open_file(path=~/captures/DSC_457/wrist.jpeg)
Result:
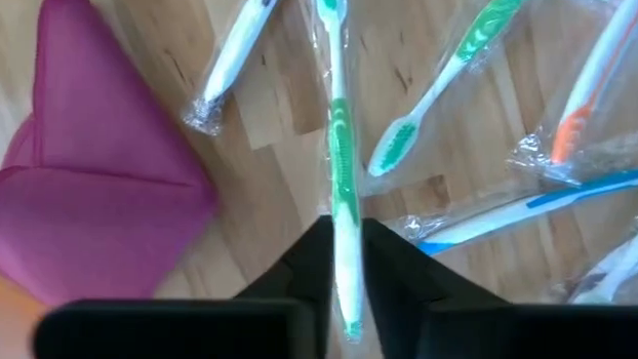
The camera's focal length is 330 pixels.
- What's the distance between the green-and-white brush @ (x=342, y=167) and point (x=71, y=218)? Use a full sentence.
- distance from the green-and-white brush @ (x=342, y=167) to point (x=71, y=218) is roughly 123 mm
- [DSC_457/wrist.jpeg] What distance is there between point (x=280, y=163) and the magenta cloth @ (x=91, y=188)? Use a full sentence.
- The distance separating point (x=280, y=163) and the magenta cloth @ (x=91, y=188) is roughly 87 mm.
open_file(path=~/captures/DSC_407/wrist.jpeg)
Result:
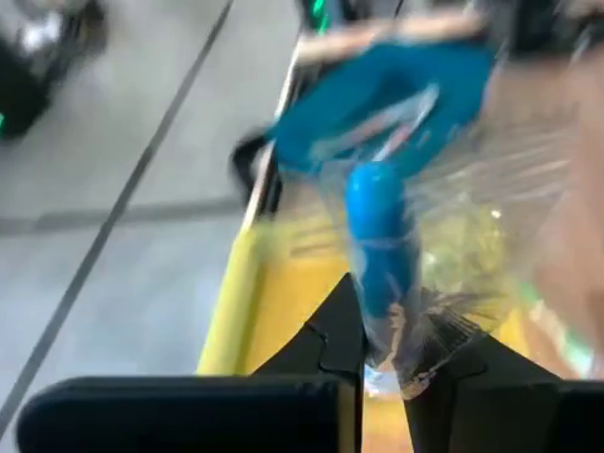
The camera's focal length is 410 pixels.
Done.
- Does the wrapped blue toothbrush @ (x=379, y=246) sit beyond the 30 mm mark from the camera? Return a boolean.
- True
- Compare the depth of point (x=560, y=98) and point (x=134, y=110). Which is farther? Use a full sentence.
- Given point (x=560, y=98) and point (x=134, y=110), the farther one from the lens is point (x=134, y=110).
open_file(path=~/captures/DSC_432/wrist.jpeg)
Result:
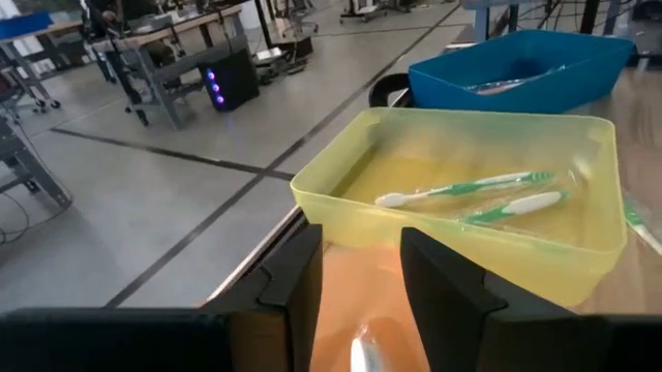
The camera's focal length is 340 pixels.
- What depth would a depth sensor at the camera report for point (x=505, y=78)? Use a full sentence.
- The camera sees point (x=505, y=78) at a depth of 601 mm.
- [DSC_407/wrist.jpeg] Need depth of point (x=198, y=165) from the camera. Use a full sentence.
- From the lens, point (x=198, y=165) is about 2166 mm away.
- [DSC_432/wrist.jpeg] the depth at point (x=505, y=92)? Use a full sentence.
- The depth of point (x=505, y=92) is 400 mm.
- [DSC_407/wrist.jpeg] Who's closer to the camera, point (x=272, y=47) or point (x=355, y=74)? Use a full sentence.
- Of the two, point (x=272, y=47) and point (x=355, y=74), the one nearest the camera is point (x=355, y=74).
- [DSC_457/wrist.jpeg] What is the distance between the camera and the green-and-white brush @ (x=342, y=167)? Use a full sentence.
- The green-and-white brush @ (x=342, y=167) lies at roughly 160 mm from the camera.
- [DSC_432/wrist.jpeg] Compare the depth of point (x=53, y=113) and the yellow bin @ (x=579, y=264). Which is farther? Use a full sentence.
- As for point (x=53, y=113) and the yellow bin @ (x=579, y=264), the farther away is point (x=53, y=113).
